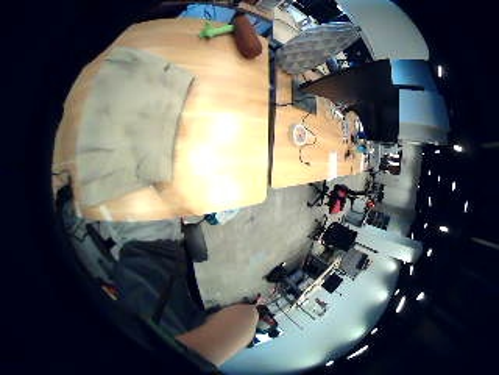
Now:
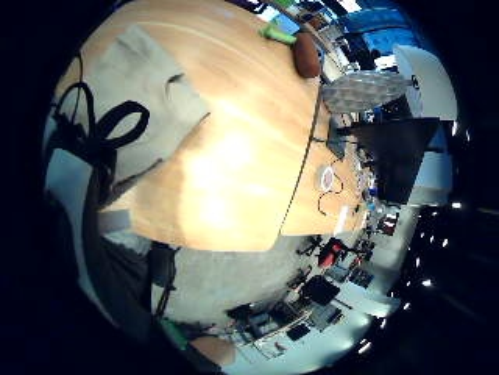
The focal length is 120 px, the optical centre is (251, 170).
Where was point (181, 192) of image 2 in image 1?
[189, 178]
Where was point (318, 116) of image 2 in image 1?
[278, 83]
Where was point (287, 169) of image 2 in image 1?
[256, 138]
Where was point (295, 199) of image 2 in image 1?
[275, 157]
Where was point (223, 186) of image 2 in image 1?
[214, 165]
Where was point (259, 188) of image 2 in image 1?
[239, 158]
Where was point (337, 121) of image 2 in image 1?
[299, 80]
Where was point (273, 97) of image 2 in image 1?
[228, 89]
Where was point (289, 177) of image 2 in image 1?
[260, 143]
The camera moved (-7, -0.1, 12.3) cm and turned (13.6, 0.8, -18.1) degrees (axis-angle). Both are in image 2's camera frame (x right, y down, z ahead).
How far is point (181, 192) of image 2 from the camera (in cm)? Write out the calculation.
Same point in image 1: (189, 178)
Lens distortion: too large to triangulate
Depth: about 22.0 cm
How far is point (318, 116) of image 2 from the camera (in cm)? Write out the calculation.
Same point in image 1: (278, 83)
Lens distortion: too large to triangulate
Depth: about 46.8 cm
